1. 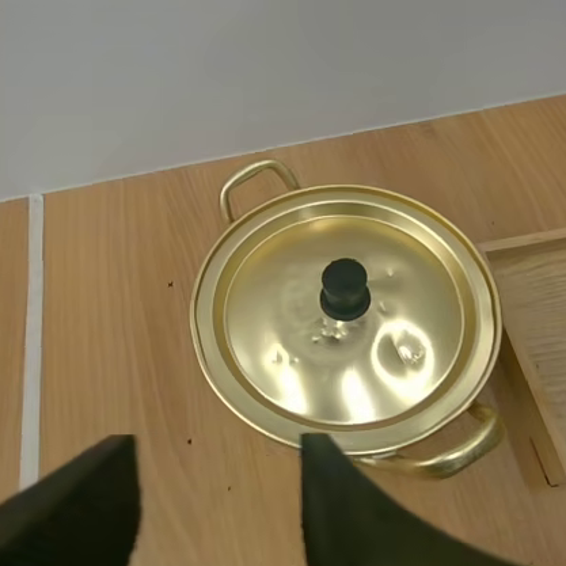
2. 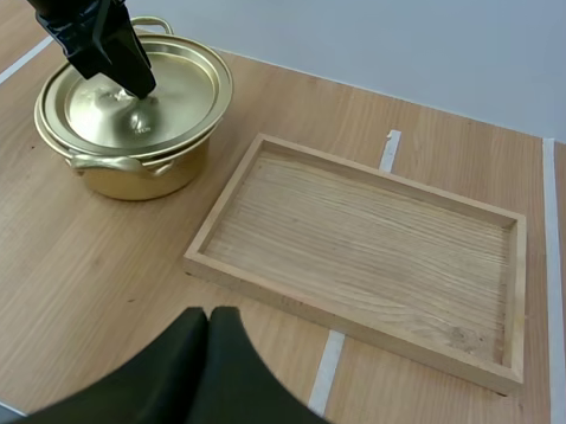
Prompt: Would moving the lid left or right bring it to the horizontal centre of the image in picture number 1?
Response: Left.

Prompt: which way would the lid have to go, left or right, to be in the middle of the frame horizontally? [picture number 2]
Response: Right.

